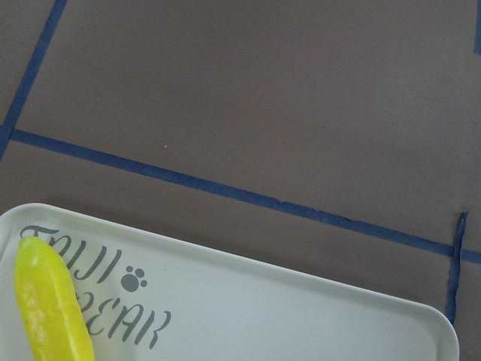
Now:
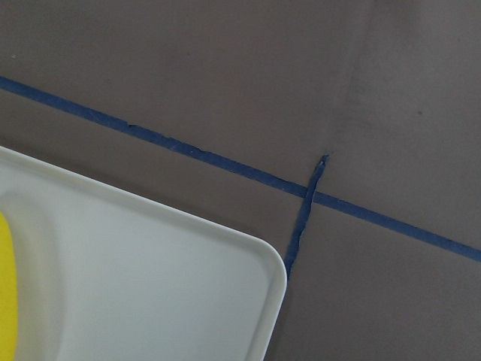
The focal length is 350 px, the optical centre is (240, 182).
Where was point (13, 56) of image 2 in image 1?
[166, 146]
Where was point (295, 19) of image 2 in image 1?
[414, 83]
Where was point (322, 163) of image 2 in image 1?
[463, 221]
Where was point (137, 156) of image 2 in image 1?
[294, 232]
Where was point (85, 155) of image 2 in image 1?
[246, 237]
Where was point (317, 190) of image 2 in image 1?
[463, 248]
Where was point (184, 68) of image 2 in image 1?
[322, 142]
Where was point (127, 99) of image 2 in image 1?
[276, 177]
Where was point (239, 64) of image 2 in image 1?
[371, 132]
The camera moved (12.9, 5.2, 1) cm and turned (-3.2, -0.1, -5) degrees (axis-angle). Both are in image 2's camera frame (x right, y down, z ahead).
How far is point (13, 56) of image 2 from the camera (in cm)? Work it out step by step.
Match in image 1: (166, 146)
Lens distortion: small
With the camera's turn undone = (166, 146) rotated by (3.2, 0.1, 5) degrees = (170, 120)
Disparity in x = 170 − 13 = 157 px
Pixels from centre = 170 − 240 = -70 px
Depth = (focal length × move right − pixels from centre × move ahead) / disparity = (350 × 12.9 − (-70) × 1) / 157 = (4515 − (-70)) / 157 = 4585 / 157 = 29.2 cm
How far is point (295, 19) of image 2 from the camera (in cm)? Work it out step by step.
Match in image 1: (414, 83)
Lens distortion: small
With the camera's turn undone = (414, 83) rotated by (3.2, 0.1, 5) degrees = (427, 77)
Disparity in x = 427 − 295 = 132 px
Pixels from centre = 427 − 240 = 187 px
Depth = (focal length × move right − pixels from centre × move ahead) / disparity = (350 × 12.9 − 187 × 1) / 132 = (4515 − 187) / 132 = 4328 / 132 = 32.8 cm
